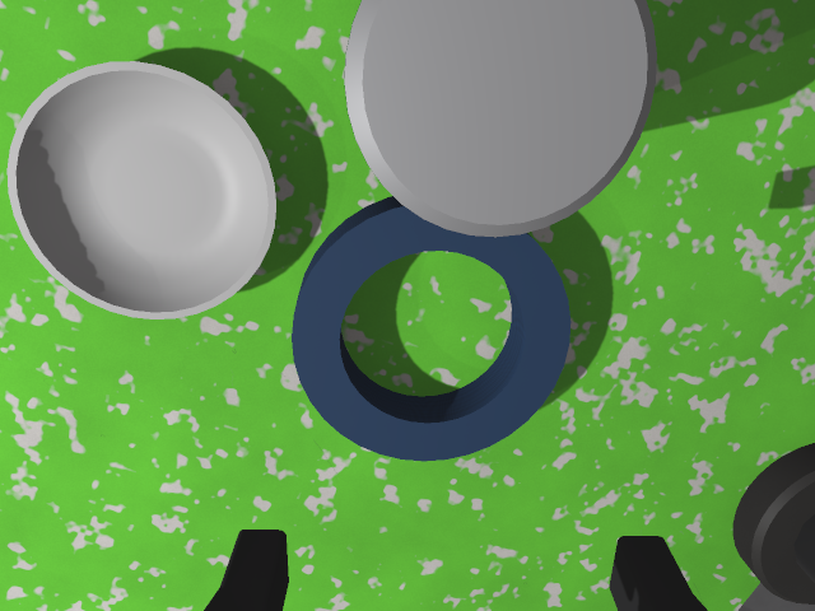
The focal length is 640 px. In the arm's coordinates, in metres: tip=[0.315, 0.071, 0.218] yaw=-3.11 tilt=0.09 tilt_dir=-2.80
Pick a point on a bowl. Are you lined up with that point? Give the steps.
Bowl: pixel (141, 190)
Going straight down, the gripper lands at: (392, 276)
Error right in the picture ≈ -0.099 m
Error up in the picture ≈ 0.037 m
Picture right, in the arm's axes = (cos(yaw), sin(yaw)) = (cos(-3.11), sin(-3.11)) = (-1.000, -0.032)
Picture up, in the arm's axes = (-sin(yaw), cos(yaw)) = (0.032, -1.000)
Move = error right * picture right + error up * picture up = -0.099 * (-1.000, -0.032) + 0.037 * (0.032, -1.000) = (0.100, -0.034) m
New position = tip + move = (0.315, 0.071) + (0.100, -0.034) = (0.415, 0.037) m
Distance to move = sqrt(0.100^2 + (-0.034)^2) = 0.106 m
Lined up (within 0.02 m)? 0.106 >= 0.02, so no
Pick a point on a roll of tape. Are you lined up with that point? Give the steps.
Roll of tape: pixel (442, 414)
Going straight down, the gripper lands at: (392, 276)
Error right in the picture ≈ 0.021 m
Error up in the picture ≈ -0.057 m
Picture right, in the arm's axes = (cos(yaw), sin(yaw)) = (cos(-3.11), sin(-3.11)) = (-1.000, -0.032)
Picture up, in the arm's axes = (-sin(yaw), cos(yaw)) = (0.032, -1.000)
Move = error right * picture right + error up * picture up = 0.021 * (-1.000, -0.032) + (-0.057) * (0.032, -1.000) = (-0.023, 0.056) m
New position = tip + move = (0.315, 0.071) + (-0.023, 0.056) = (0.292, 0.127) m
Distance to move = sqrt((-0.023)^2 + 0.056^2) = 0.061 m
Lined up (within 0.02 m)? 0.061 >= 0.02, so no
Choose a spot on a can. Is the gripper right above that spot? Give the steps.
Can: pixel (498, 105)
Going straight down, the gripper lands at: (392, 276)
Error right in the picture ≈ 0.016 m
Error up in the picture ≈ 0.077 m
Picture right, in the arm's axes = (cos(yaw), sin(yaw)) = (cos(-3.11), sin(-3.11)) = (-1.000, -0.032)
Picture up, in the arm's axes = (-sin(yaw), cos(yaw)) = (0.032, -1.000)
Move = error right * picture right + error up * picture up = 0.016 * (-1.000, -0.032) + 0.077 * (0.032, -1.000) = (-0.014, -0.078) m
New position = tip + move = (0.315, 0.071) + (-0.014, -0.078) = (0.301, -0.007) m
Distance to move = sqrt((-0.014)^2 + (-0.078)^2) = 0.079 m
Lined up (within 0.02 m)? 0.079 >= 0.02, so no
